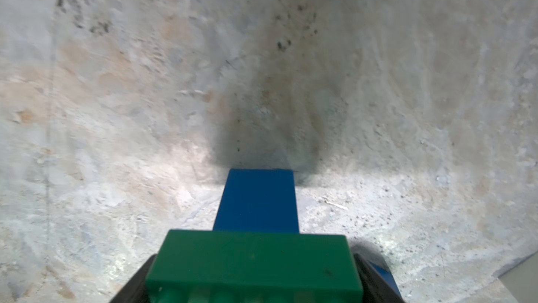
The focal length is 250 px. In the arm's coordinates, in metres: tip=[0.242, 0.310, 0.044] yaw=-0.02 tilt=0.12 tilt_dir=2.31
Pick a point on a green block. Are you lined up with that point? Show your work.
Green block: pixel (256, 240)
Where the gripper would land: (254, 268)
Offset right in the picture: about 0.001 m
Offset up in the picture: about 0.023 m
Picture right, in the arm's axes = (cos(yaw), sin(yaw)) = (cos(-0.02), sin(-0.02)) = (1.000, -0.020)
Picture up, in the arm's axes = (-sin(yaw), cos(yaw)) = (0.020, 1.000)
Move = offset right * picture right + offset up * picture up = 0.001 * (1.000, -0.020) + 0.023 * (0.020, 1.000) = (0.001, 0.023) m
Goal = tip + move = (0.242, 0.310) + (0.001, 0.023) = (0.243, 0.333) m
Length of the move = sqrt(0.001^2 + 0.023^2) = 0.023 m
Lined up (within 0.02 m)? 0.023 >= 0.02, so no
